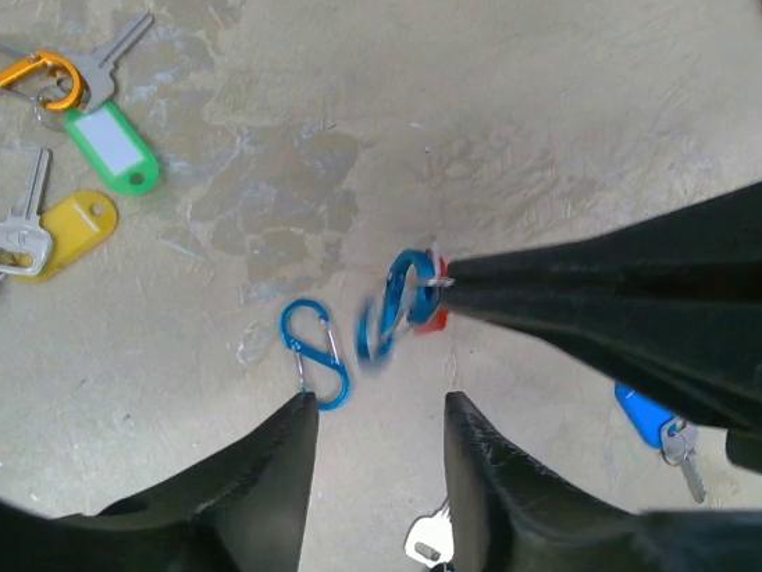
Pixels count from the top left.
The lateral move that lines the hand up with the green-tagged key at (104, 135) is 118 millimetres left.
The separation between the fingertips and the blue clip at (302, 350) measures 103 millimetres.
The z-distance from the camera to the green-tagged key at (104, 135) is 223 millimetres.
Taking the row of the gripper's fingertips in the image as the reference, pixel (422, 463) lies below it.
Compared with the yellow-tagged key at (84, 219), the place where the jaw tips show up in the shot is lower.
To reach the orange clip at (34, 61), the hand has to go left.
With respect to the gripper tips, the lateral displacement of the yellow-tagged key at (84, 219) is 127 millimetres left.
